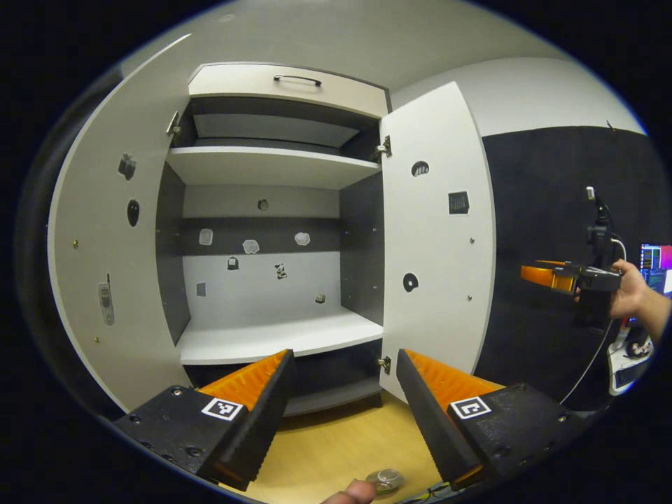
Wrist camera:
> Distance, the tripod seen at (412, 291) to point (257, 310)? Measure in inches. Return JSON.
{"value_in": null}
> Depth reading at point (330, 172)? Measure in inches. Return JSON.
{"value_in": 21.2}
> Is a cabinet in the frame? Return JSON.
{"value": true}
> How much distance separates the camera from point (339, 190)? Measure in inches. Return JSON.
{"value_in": 28.5}
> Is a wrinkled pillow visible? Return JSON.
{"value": false}
